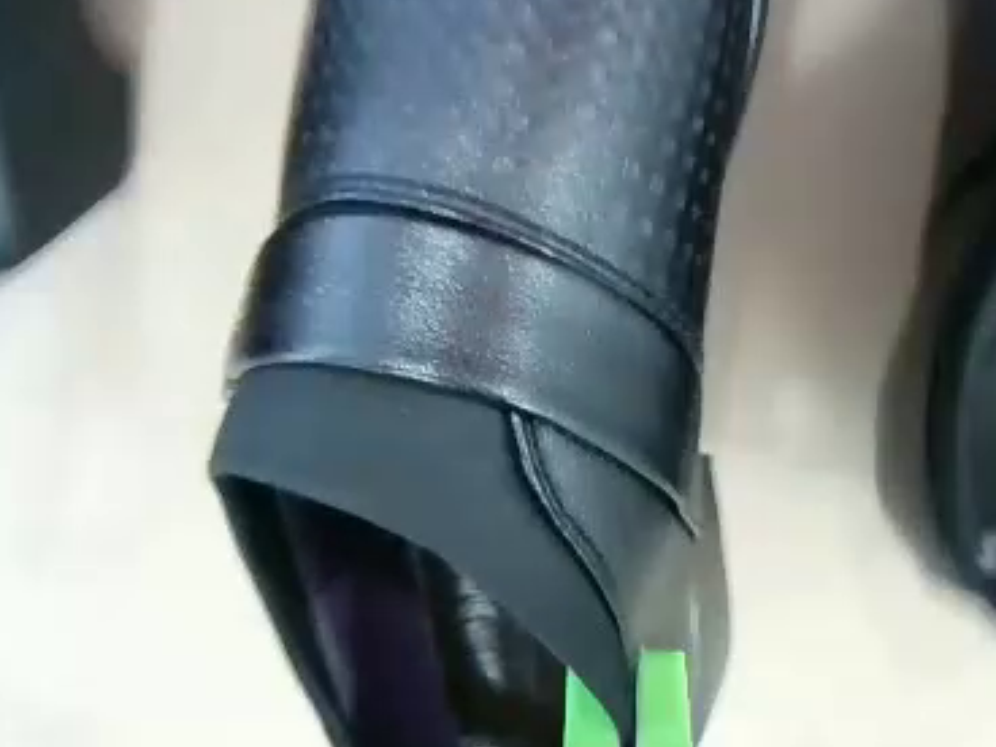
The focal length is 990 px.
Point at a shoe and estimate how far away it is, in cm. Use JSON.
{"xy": [464, 472], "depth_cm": 11.4}
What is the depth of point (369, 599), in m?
0.147
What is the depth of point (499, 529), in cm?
11.6
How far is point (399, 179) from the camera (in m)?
0.119
